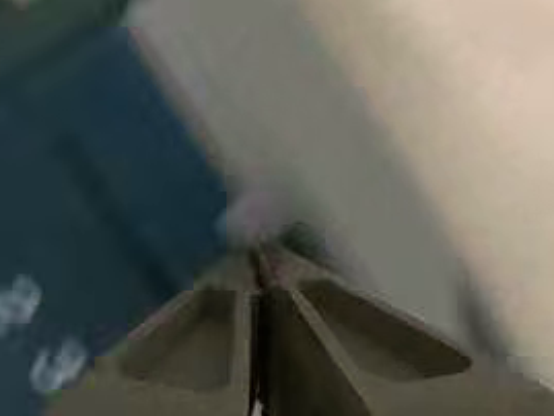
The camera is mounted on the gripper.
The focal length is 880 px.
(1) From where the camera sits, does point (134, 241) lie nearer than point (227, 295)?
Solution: no
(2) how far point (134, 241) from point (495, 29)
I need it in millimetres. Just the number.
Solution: 115
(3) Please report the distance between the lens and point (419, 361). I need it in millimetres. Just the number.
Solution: 97
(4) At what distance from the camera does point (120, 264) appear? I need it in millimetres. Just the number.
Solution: 158
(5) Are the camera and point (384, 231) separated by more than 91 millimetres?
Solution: yes
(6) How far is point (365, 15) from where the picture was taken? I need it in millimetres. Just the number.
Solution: 223
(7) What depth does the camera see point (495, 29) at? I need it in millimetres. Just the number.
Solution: 221
